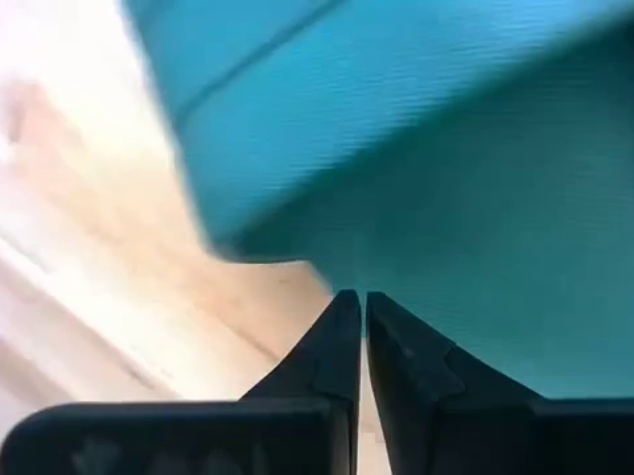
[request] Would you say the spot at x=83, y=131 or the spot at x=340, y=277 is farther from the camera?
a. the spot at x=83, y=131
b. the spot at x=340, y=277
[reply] a.
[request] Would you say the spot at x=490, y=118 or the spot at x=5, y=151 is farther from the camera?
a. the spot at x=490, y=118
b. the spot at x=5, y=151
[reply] b.
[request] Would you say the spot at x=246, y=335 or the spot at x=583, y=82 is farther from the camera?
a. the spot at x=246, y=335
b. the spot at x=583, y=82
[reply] a.
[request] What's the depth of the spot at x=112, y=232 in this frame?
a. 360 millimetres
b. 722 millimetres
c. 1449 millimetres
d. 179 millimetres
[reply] d.
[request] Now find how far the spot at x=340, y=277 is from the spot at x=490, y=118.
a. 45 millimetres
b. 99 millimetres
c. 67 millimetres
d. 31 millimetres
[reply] c.
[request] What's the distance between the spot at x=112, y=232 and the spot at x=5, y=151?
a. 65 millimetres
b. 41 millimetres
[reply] a.
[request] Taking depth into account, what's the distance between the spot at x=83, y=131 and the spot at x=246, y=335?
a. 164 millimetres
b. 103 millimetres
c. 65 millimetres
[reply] b.
